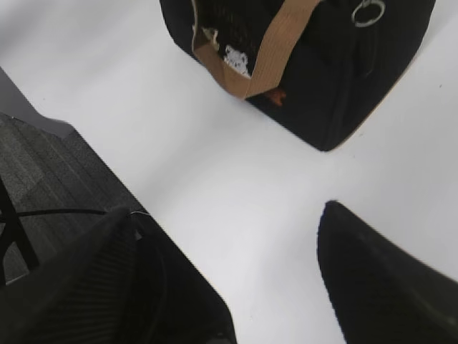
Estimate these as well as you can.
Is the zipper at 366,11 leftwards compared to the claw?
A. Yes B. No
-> B. No
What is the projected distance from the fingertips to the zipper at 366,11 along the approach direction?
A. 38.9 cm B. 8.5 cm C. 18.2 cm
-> C. 18.2 cm
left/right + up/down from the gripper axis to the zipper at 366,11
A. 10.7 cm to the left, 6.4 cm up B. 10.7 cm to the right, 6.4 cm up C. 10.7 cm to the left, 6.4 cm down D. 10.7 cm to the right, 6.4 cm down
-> B. 10.7 cm to the right, 6.4 cm up
